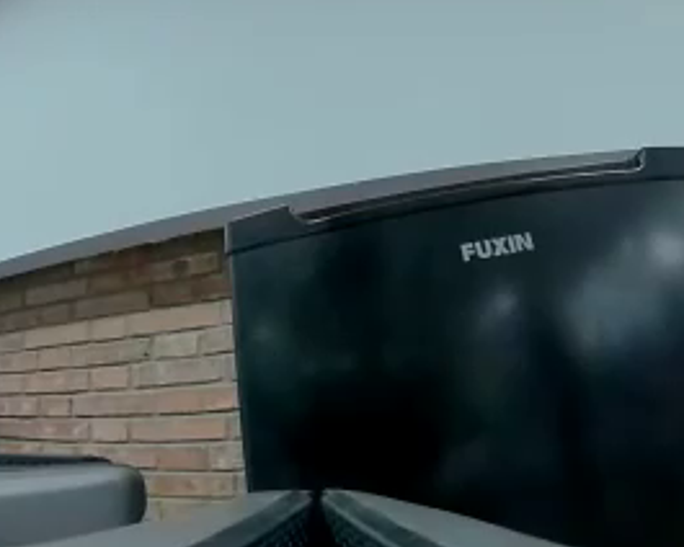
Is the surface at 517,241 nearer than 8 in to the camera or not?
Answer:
no
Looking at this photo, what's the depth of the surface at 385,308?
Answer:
~10.9 in
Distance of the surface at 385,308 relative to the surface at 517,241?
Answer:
~4.2 in
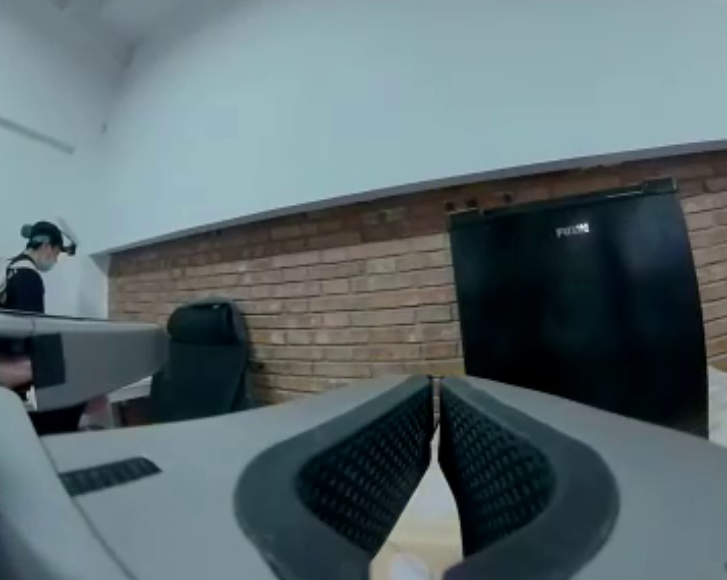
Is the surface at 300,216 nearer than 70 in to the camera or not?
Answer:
yes
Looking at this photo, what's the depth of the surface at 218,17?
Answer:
~55.8 in
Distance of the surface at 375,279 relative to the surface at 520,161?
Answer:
~24.5 in
